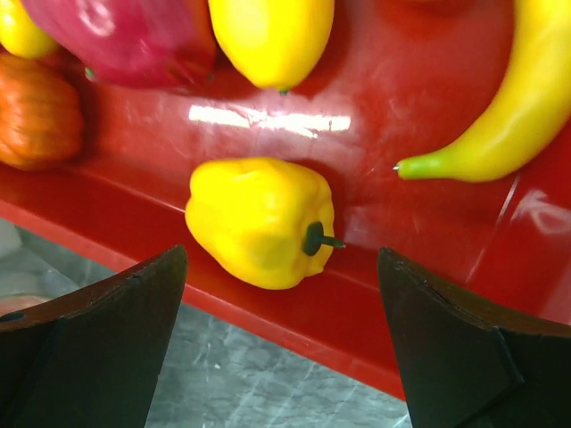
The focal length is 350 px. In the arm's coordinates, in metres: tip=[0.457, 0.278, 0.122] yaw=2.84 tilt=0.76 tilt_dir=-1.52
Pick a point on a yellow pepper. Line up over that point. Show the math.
Yellow pepper: at (260, 211)
Spot straight below the gripper: (308, 233)
Error right in the image ≈ -0.021 m
Error up in the image ≈ 0.013 m
Image right, in the arm's axes = (cos(yaw), sin(yaw)) = (cos(2.84), sin(2.84)) = (-0.955, 0.297)
Image up, in the arm's axes = (-sin(yaw), cos(yaw)) = (-0.297, -0.955)
Move = error right · image right + error up · image up = -0.021 · (-0.955, 0.297) + 0.013 · (-0.297, -0.955) = (0.016, -0.019) m
Goal = tip + move = (0.457, 0.278) + (0.016, -0.019) = (0.473, 0.259) m
Distance to move = √(0.016² + (-0.019)²) = 0.025 m
Lined up to begin with (within 0.02 m)? 0.025 ≥ 0.02, so no
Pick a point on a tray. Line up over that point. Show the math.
Tray: at (407, 73)
Spot straight below the gripper: (308, 233)
Error right in the image ≈ 0.046 m
Error up in the image ≈ 0.090 m
Image right, in the arm's axes = (cos(yaw), sin(yaw)) = (cos(2.84), sin(2.84)) = (-0.955, 0.297)
Image up, in the arm's axes = (-sin(yaw), cos(yaw)) = (-0.297, -0.955)
Move = error right · image right + error up · image up = 0.046 · (-0.955, 0.297) + 0.090 · (-0.297, -0.955) = (-0.071, -0.072) m
Goal = tip + move = (0.457, 0.278) + (-0.071, -0.072) = (0.386, 0.206) m
Distance to move = √((-0.071)² + (-0.072)²) = 0.101 m
Lined up to begin with (within 0.02 m)? 0.101 ≥ 0.02, so no
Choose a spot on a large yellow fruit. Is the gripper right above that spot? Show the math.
Large yellow fruit: at (272, 39)
Spot straight below the gripper: (308, 233)
Error right in the image ≈ -0.017 m
Error up in the image ≈ 0.098 m
Image right, in the arm's axes = (cos(yaw), sin(yaw)) = (cos(2.84), sin(2.84)) = (-0.955, 0.297)
Image up, in the arm's axes = (-sin(yaw), cos(yaw)) = (-0.297, -0.955)
Move = error right · image right + error up · image up = -0.017 · (-0.955, 0.297) + 0.098 · (-0.297, -0.955) = (-0.013, -0.099) m
Goal = tip + move = (0.457, 0.278) + (-0.013, -0.099) = (0.444, 0.179) m
Distance to move = √((-0.013)² + (-0.099)²) = 0.100 m
Lined up (within 0.02 m)? 0.100 ≥ 0.02, so no
